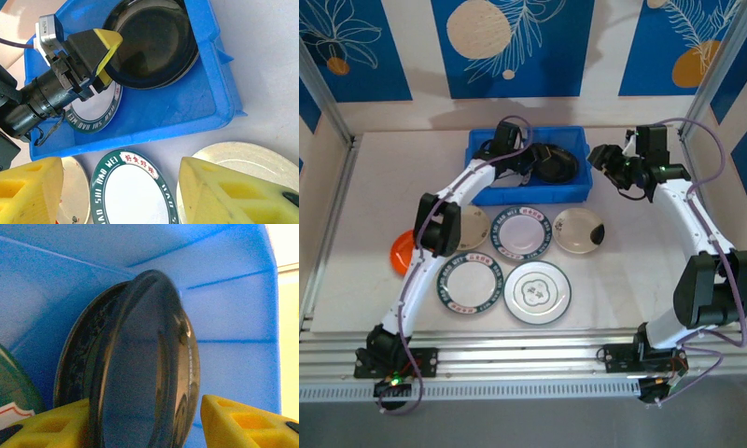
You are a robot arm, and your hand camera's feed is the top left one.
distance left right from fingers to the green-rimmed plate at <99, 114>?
left 37 millimetres
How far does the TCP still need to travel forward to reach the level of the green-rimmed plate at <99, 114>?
266 millimetres
